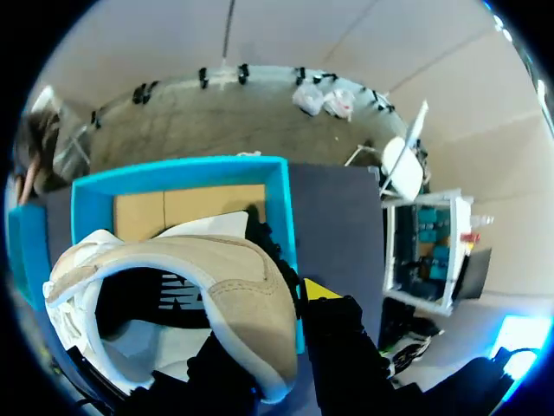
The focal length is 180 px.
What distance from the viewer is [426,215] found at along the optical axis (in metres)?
1.030

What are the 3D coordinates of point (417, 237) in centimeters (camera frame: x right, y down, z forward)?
(93.6, 18.0, 108.5)

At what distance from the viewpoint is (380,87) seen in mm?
1429

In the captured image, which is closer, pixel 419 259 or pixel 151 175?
pixel 151 175

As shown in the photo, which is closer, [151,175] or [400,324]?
[151,175]

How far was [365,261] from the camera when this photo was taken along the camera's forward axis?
440 mm

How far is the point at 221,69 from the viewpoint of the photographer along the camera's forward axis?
1.058 metres

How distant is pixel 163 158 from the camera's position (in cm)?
97.4

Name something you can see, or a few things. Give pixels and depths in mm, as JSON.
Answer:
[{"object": "open shoebox", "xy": [279, 204], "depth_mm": 265}]

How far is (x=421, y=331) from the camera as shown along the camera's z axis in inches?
35.63

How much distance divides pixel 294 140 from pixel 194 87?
37.29 inches

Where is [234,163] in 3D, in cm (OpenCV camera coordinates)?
(-7.4, -6.6, 22.9)

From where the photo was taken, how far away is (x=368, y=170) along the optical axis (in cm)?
46.7

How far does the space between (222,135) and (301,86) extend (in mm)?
737

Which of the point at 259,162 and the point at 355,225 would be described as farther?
the point at 355,225

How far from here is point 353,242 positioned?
0.433 meters

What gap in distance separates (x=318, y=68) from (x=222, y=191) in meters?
1.597

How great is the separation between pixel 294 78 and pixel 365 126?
0.803m
